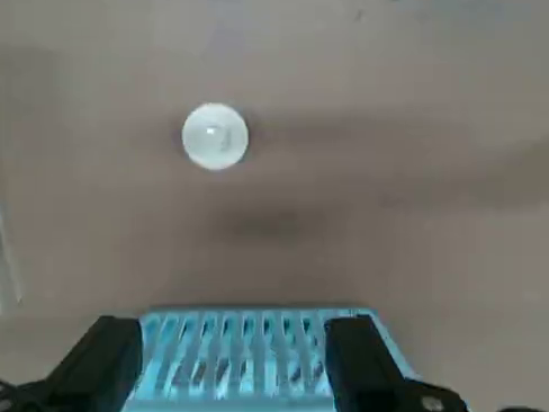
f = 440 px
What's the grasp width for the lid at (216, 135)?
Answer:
around 62 mm
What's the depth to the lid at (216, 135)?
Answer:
around 397 mm
